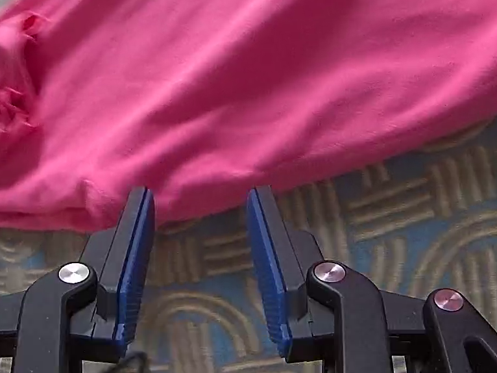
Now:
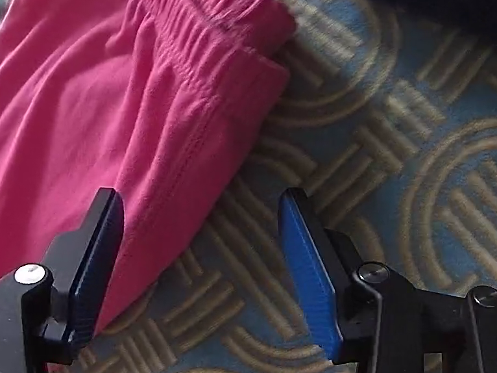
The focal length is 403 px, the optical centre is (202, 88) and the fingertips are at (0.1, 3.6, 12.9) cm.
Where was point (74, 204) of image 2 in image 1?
[437, 1]
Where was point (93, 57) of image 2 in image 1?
out of view
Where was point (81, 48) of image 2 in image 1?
out of view
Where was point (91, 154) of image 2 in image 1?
out of view
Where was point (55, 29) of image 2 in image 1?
out of view
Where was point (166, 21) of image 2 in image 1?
out of view
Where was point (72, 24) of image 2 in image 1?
out of view
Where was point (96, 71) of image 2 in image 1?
out of view
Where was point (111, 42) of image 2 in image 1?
out of view
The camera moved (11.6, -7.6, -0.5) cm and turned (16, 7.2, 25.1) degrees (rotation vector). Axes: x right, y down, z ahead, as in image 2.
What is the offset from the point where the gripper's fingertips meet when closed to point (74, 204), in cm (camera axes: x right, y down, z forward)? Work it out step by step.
Same point in image 1: (437, 1)
Lens distortion: too large to triangulate
Depth ≈ 15.7 cm
Right of the camera ≈ -5.3 cm
Down from the camera ≈ 4.8 cm
From the fingertips = (right, down, depth) - fingertips = (-5.3, 4.8, 15.7) - (0.1, 3.6, 12.9) = (-5.4, 1.2, 2.8) cm
Between the fingers? no
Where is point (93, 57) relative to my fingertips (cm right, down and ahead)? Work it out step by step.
Same point in image 1: out of view, so can't triangulate
Depth ≈ 17.4 cm
Right of the camera = (x - centre x) * depth / focal length = (93 - 202) * 17.4 / 403 = -4.7 cm
Down from the camera = (y - centre y) * depth / focal length = (57 - 88) * 17.4 / 403 = -1.3 cm
From the fingertips = (right, down, depth) - fingertips = (-4.7, -1.3, 17.4) - (0.1, 3.6, 12.9) = (-4.8, -4.9, 4.5) cm
Between the fingers? no
